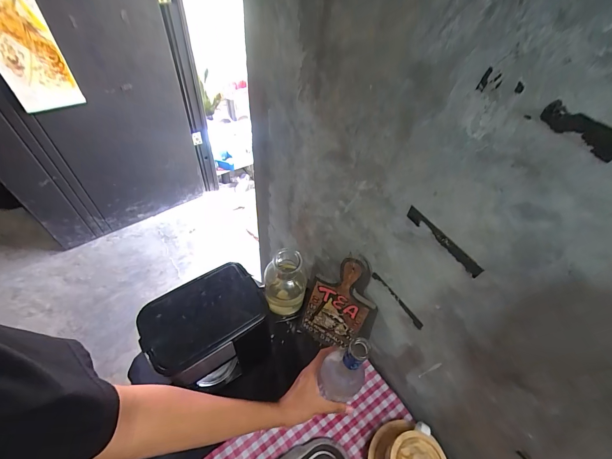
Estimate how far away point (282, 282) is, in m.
0.658
